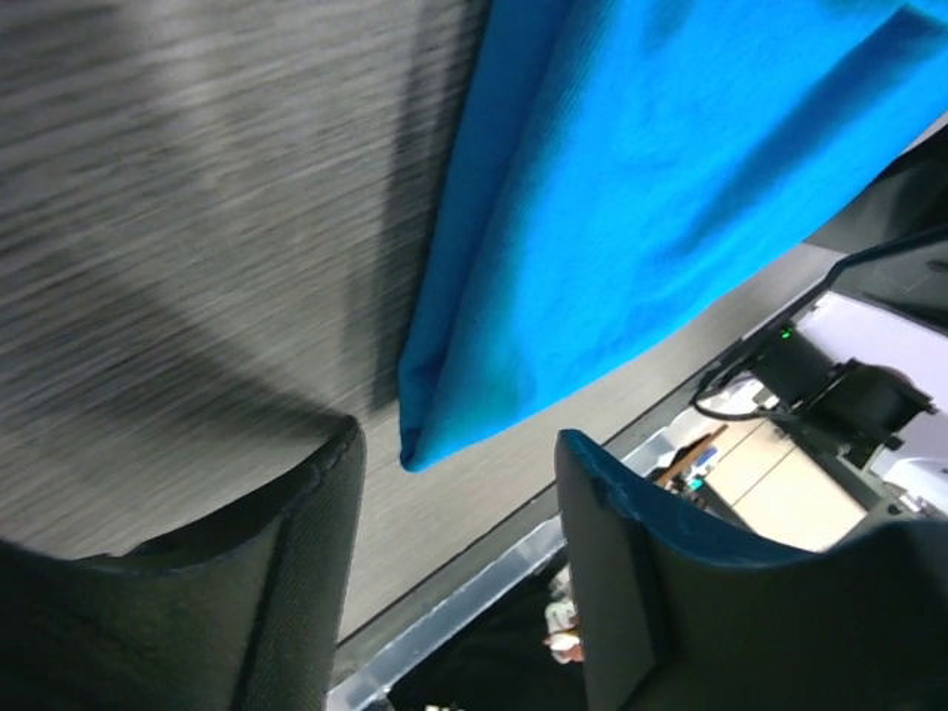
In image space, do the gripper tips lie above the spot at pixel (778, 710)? yes
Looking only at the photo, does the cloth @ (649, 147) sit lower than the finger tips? no
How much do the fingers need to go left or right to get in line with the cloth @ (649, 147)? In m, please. right 0.039m
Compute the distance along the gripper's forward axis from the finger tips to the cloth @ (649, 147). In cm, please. 2.6cm
